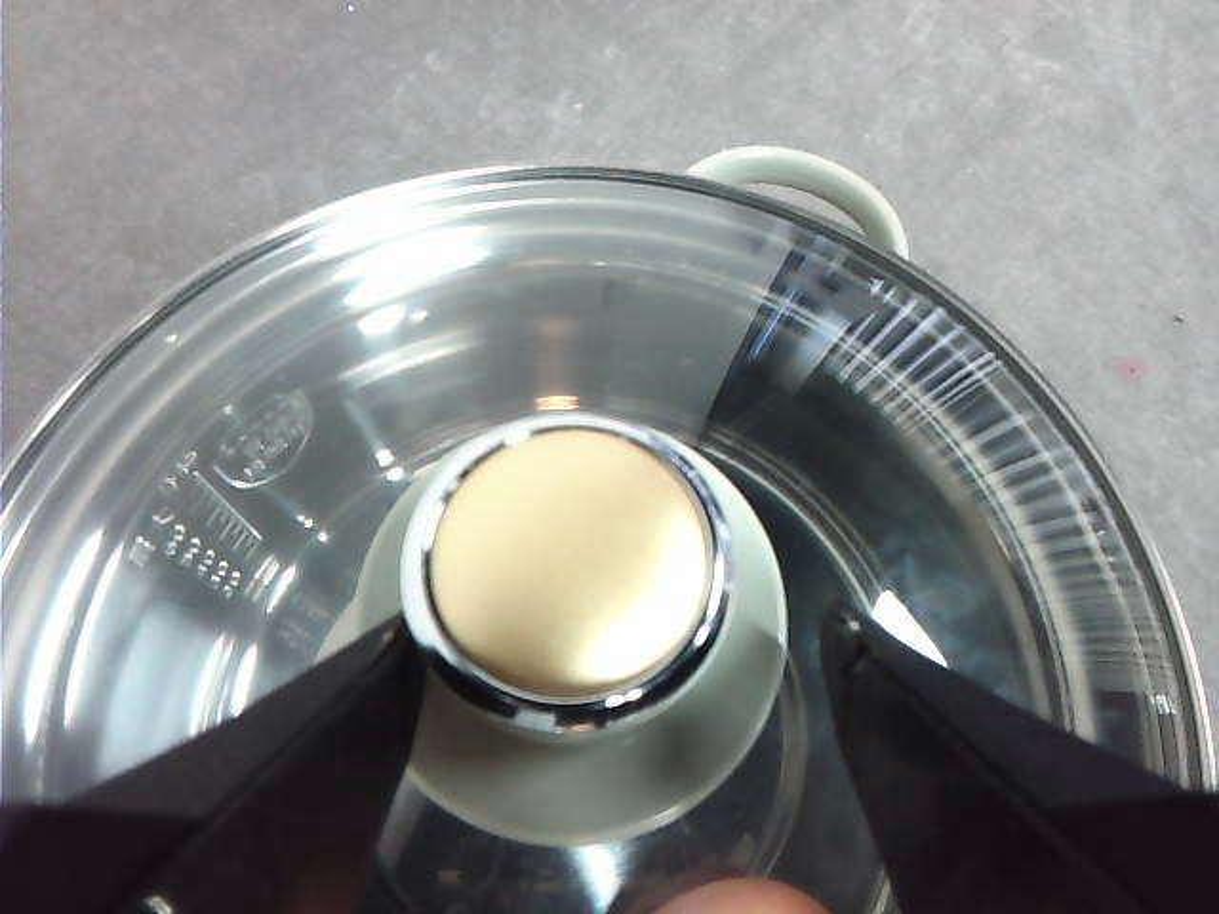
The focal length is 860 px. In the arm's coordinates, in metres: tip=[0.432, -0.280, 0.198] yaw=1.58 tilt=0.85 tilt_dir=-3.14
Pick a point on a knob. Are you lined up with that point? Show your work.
Knob: at (574, 560)
Spot straight below the gripper: (623, 633)
Error right in the picture ≈ -0.007 m
Error up in the picture ≈ 0.006 m
Picture right, in the arm's axes = (cos(yaw), sin(yaw)) = (cos(1.58), sin(1.58)) = (-0.009, 1.000)
Picture up, in the arm's axes = (-sin(yaw), cos(yaw)) = (-1.000, -0.009)
Move = error right * picture right + error up * picture up = -0.007 * (-0.009, 1.000) + 0.006 * (-1.000, -0.009) = (-0.006, -0.007) m
Goal = tip + move = (0.432, -0.280) + (-0.006, -0.007) = (0.426, -0.287) m
Length of the move = sqrt((-0.006)^2 + (-0.007)^2) = 0.009 m
Lined up (within 0.02 m)? 0.009 < 0.02, so yes
